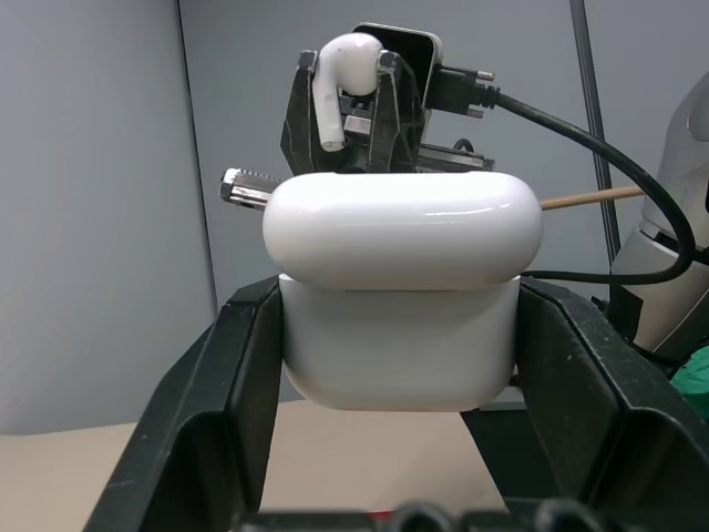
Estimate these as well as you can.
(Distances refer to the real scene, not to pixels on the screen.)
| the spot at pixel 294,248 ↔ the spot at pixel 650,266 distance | 29.4 cm. |
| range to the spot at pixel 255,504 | 7.1 cm. |
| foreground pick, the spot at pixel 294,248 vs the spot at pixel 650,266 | The spot at pixel 294,248. |
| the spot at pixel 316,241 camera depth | 7.7 cm. |
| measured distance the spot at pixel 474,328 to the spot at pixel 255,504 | 5.0 cm. |
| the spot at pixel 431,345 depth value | 8.8 cm. |
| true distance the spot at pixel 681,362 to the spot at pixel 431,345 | 31.3 cm. |
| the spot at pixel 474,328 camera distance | 8.6 cm. |
